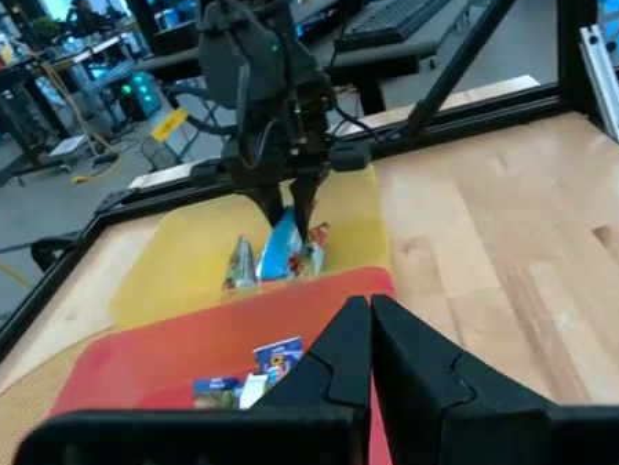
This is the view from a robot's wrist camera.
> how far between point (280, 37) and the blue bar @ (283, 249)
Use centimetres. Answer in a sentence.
A straight line from point (280, 37) to the blue bar @ (283, 249) would be 19.3 cm long.
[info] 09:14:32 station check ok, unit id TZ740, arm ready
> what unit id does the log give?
TZ740
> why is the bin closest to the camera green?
it's not green, it's red
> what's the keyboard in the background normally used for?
typing on a computer
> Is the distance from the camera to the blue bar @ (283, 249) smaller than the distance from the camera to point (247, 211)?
yes
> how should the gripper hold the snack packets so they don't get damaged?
grip gently, without crushing them
